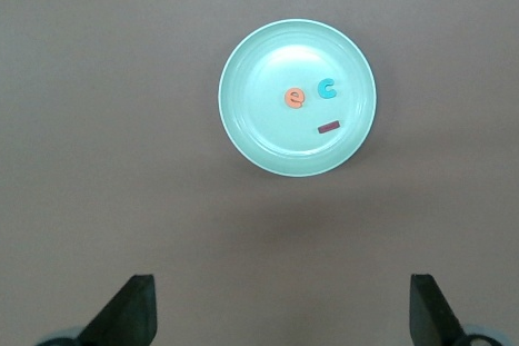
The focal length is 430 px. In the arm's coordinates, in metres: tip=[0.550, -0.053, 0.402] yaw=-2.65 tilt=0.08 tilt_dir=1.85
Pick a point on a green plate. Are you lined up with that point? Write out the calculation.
Green plate: at (297, 85)
Spot straight below the gripper: (308, 117)
Offset right in the picture: about -0.014 m
Offset up in the picture: about 0.042 m
Picture right, in the arm's axes = (cos(yaw), sin(yaw)) = (cos(-2.65), sin(-2.65)) = (-0.882, -0.472)
Picture up, in the arm's axes = (-sin(yaw), cos(yaw)) = (0.472, -0.882)
Move = offset right * picture right + offset up * picture up = -0.014 * (-0.882, -0.472) + 0.042 * (0.472, -0.882) = (0.032, -0.030) m
New position = tip + move = (0.550, -0.053) + (0.032, -0.030) = (0.582, -0.083) m
Length of the move = sqrt(0.032^2 + (-0.030)^2) = 0.044 m
Lined up (within 0.02 m)? 0.044 >= 0.02, so no
